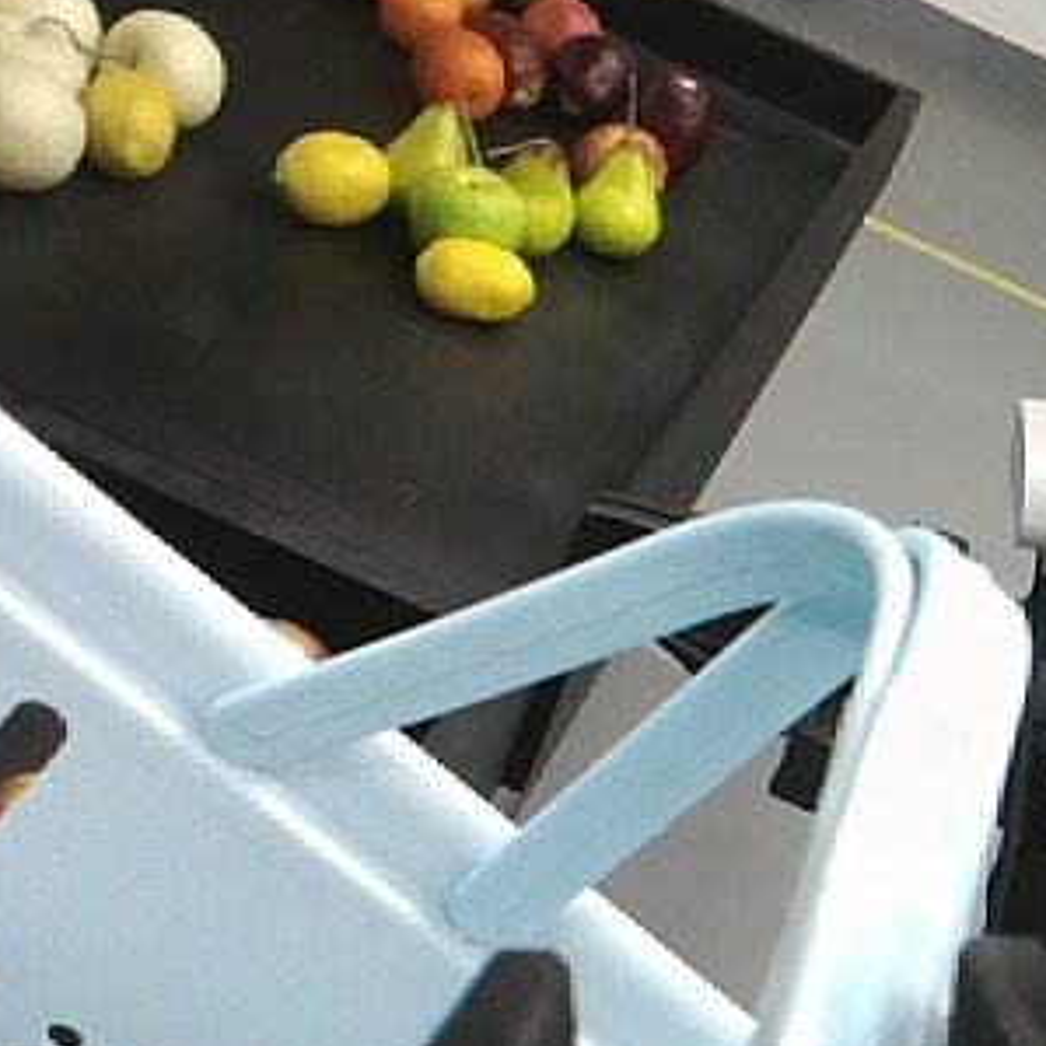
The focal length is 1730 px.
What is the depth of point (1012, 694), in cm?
14.7
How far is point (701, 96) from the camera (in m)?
1.524
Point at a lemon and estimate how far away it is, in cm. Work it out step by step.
Location: (330, 176)
Endpoints: (274, 178), (390, 178)
Apparent span = 390 - 274 = 116 px
Actual span: about 7.8 cm
Depth = focal length * actual span / apparent span = 1730 * 7.8 / 116 = 116.3 cm
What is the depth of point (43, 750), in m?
0.251
